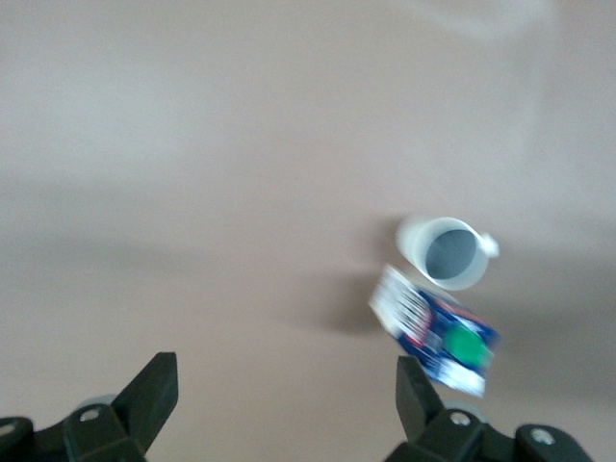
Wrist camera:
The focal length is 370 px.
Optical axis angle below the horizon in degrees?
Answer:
82 degrees
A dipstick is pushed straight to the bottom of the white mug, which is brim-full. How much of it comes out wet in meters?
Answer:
0.096 m
